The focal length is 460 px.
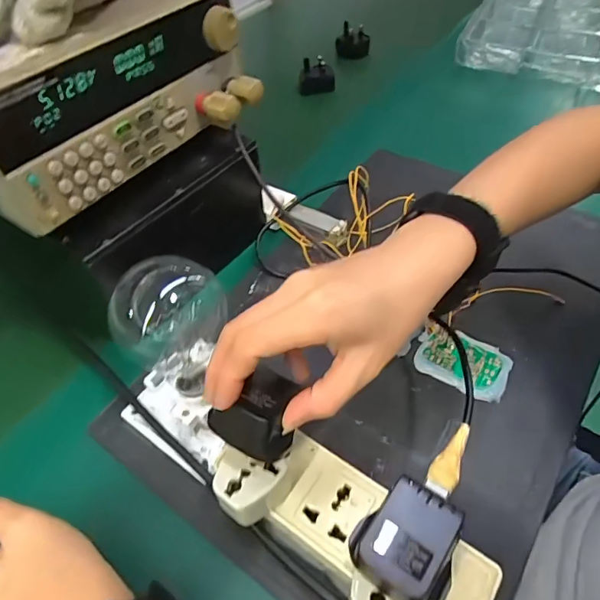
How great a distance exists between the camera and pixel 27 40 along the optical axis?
0.277 meters

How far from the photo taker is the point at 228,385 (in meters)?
0.220

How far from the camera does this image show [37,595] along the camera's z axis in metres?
0.230

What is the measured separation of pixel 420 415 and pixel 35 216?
0.295 m

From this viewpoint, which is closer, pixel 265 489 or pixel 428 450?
pixel 265 489

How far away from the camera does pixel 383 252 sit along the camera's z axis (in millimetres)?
256

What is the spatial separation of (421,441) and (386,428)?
0.026m

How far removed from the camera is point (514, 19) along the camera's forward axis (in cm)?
79.3

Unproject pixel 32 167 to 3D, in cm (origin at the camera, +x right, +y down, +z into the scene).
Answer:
(-15.9, -7.9, 27.5)

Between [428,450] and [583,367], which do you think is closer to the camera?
[428,450]

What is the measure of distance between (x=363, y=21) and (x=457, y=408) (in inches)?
48.09

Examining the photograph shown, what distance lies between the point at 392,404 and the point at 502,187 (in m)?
0.170

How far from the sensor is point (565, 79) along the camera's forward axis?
25.35 inches

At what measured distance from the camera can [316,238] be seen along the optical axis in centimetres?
45.3

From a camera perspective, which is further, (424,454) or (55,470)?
(55,470)

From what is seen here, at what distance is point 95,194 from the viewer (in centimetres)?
31.3

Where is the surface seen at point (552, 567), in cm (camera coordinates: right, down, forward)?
(21.9, 23.2, 40.0)

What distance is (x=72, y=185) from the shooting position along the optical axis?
29.8 cm

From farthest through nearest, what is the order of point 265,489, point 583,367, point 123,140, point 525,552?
point 583,367
point 123,140
point 525,552
point 265,489

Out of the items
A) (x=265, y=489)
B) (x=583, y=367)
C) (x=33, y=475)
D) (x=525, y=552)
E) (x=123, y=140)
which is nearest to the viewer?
(x=265, y=489)

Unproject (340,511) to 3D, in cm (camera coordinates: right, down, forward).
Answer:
(2.4, 12.5, 27.2)

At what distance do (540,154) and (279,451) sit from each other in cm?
24.0

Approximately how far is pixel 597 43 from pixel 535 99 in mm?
143
